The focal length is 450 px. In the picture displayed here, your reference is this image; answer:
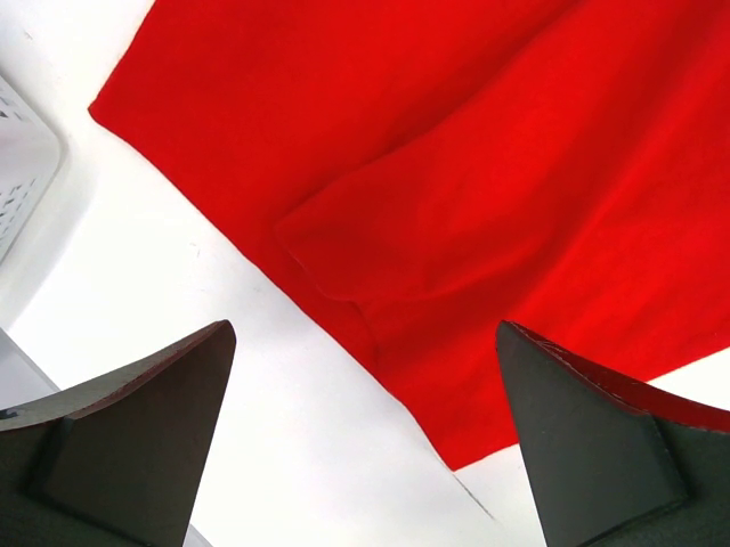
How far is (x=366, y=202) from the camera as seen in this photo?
223 millimetres

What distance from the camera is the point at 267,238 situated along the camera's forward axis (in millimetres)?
243

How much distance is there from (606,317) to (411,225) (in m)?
0.102

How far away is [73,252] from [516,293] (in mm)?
270

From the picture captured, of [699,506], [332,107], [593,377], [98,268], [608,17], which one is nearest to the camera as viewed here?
[699,506]

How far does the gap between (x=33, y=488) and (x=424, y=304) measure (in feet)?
0.605

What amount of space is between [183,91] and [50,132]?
0.292 ft

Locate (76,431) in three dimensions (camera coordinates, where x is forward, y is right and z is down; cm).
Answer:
(7.1, -4.7, 2.4)

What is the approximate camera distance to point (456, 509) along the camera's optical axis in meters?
0.275

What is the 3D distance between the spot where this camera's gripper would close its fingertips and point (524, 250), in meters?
0.101

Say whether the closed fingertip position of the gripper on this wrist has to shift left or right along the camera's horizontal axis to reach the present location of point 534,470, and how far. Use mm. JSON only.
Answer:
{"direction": "right", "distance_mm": 46}

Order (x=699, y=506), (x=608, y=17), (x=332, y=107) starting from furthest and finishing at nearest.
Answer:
(x=332, y=107), (x=608, y=17), (x=699, y=506)

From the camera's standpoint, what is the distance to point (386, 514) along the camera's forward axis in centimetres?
29.0

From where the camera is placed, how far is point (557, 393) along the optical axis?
10.3 centimetres

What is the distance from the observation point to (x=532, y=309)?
0.708ft

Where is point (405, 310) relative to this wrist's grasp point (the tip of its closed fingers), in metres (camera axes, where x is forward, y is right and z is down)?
(0.083, 0.021, -0.002)

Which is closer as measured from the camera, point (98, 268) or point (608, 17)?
point (608, 17)

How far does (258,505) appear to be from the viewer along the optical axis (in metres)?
0.317

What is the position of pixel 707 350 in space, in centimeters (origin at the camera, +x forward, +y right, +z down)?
(20.5, 15.8, 3.2)

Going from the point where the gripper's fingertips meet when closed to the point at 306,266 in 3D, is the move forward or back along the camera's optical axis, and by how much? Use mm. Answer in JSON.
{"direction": "forward", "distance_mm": 91}

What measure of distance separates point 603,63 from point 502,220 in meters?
0.074

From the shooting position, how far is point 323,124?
0.215 metres

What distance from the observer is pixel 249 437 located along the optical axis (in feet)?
0.977

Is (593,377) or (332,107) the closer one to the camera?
(593,377)

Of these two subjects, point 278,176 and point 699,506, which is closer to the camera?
point 699,506

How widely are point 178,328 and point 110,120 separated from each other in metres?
0.127

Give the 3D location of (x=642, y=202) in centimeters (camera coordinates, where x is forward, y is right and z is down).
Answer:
(19.0, 11.8, -3.4)
